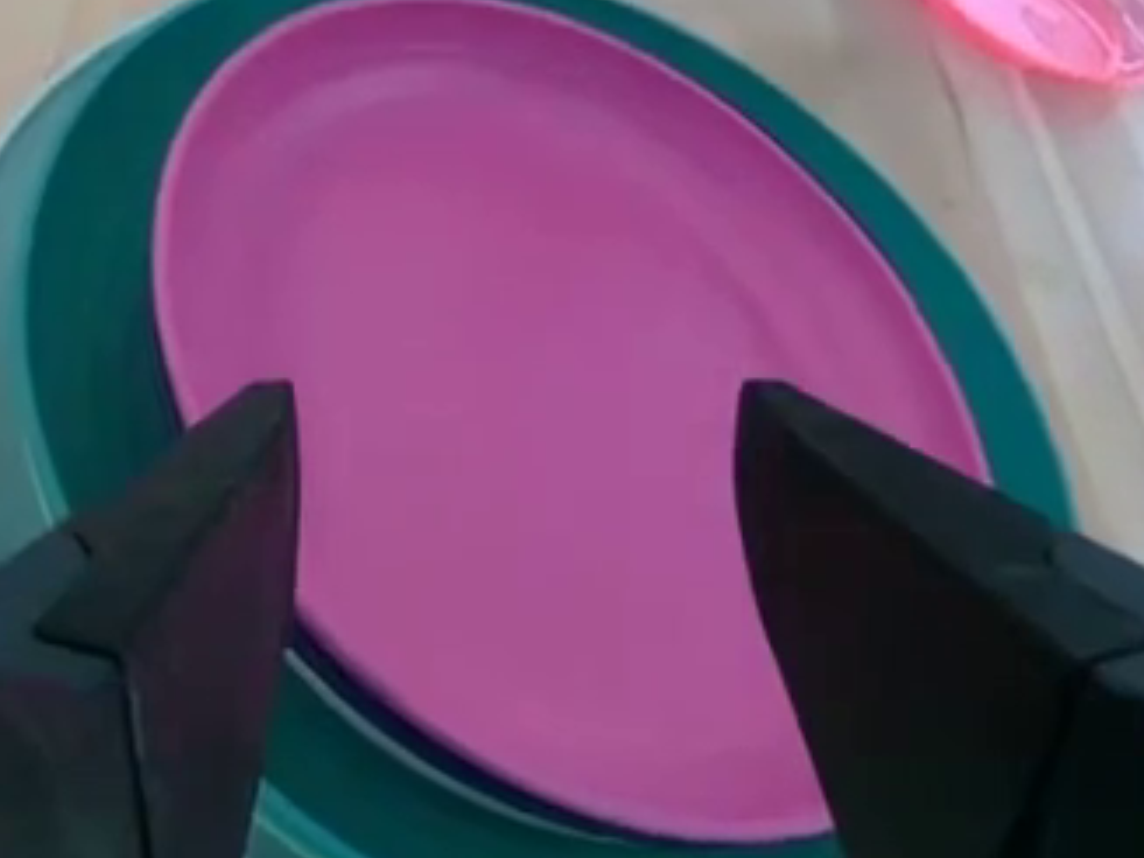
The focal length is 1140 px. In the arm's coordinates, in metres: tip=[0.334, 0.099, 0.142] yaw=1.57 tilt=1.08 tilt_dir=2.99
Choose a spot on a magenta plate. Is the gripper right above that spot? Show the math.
Magenta plate: pixel (565, 351)
Where the gripper would land: (318, 745)
Error right in the picture: about 0.048 m
Error up in the picture: about 0.084 m
Picture right, in the arm's axes = (cos(yaw), sin(yaw)) = (cos(1.57), sin(1.57)) = (0.001, 1.000)
Picture up, in the arm's axes = (-sin(yaw), cos(yaw)) = (-1.000, 0.001)
Move = error right * picture right + error up * picture up = 0.048 * (0.001, 1.000) + 0.084 * (-1.000, 0.001) = (-0.084, 0.048) m
Target = tip + move = (0.334, 0.099) + (-0.084, 0.048) = (0.250, 0.147) m
Length of the move = sqrt((-0.084)^2 + 0.048^2) = 0.097 m
Lined up (within 0.02 m)? 0.097 >= 0.02, so no
